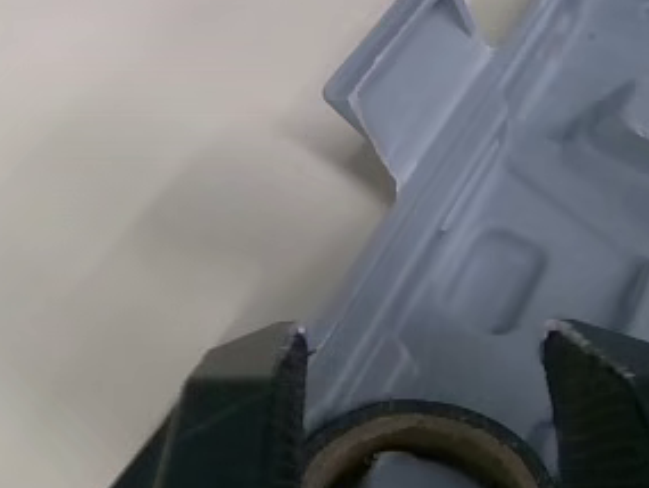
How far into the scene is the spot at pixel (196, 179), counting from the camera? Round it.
18 cm from the camera.
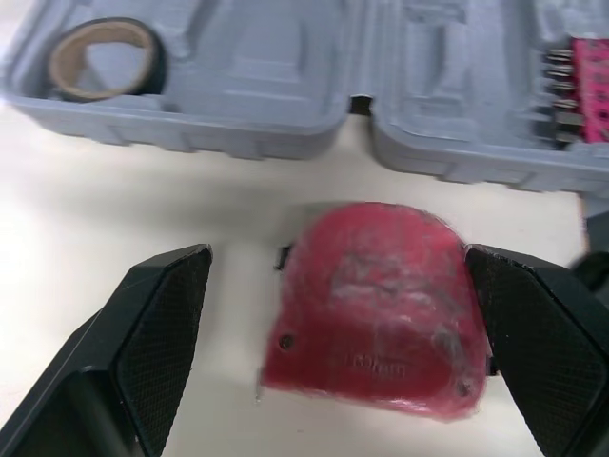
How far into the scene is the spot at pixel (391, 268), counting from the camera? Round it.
10 cm from the camera.
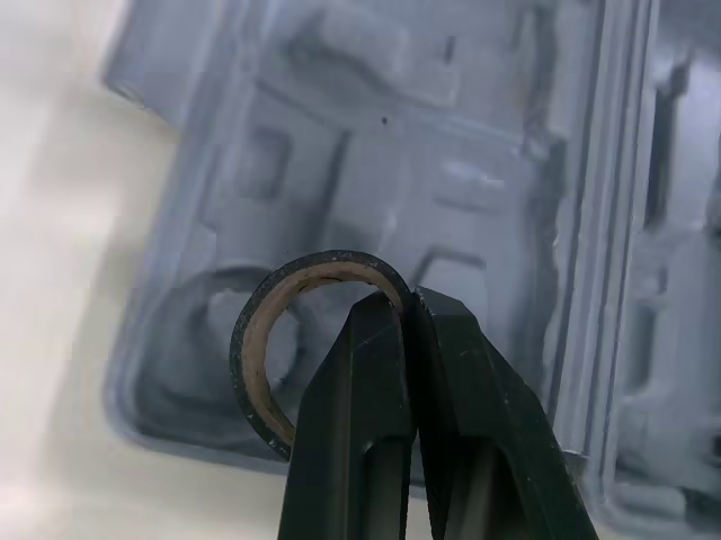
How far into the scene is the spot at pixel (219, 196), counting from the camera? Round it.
13 cm from the camera.
